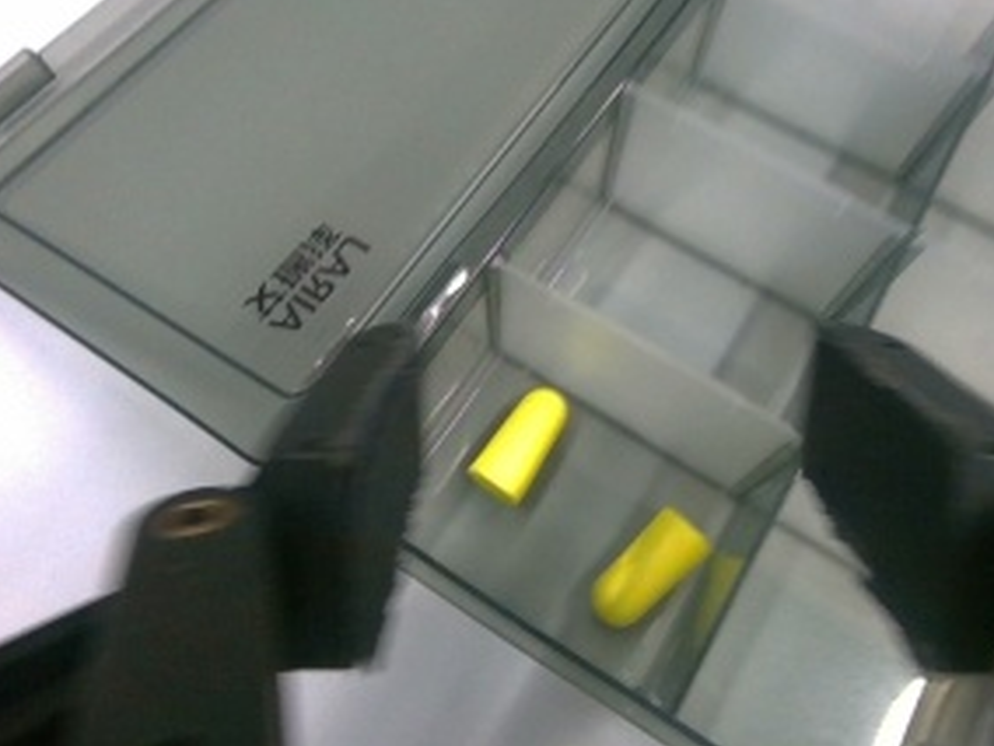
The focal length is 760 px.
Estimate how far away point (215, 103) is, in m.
0.200
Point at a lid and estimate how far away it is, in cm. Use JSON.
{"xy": [211, 176], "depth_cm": 19.0}
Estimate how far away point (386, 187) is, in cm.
19.0
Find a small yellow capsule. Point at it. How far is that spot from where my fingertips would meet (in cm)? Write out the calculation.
Where the fingertips would meet: pixel (614, 380), depth ≈ 11.4 cm
Small yellow capsule: pixel (509, 460), depth ≈ 15.2 cm
Forward = object depth − fingertip depth = 15.2 − 11.4 = 3.8 cm
Right of the fingertips ≈ -1.8 cm
Down from the fingertips ≈ 1.9 cm
Total distance = √(forward² + right² + down²) = √(3.8² + (-1.8)² + 1.9²) = 4.6 cm
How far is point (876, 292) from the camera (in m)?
0.150
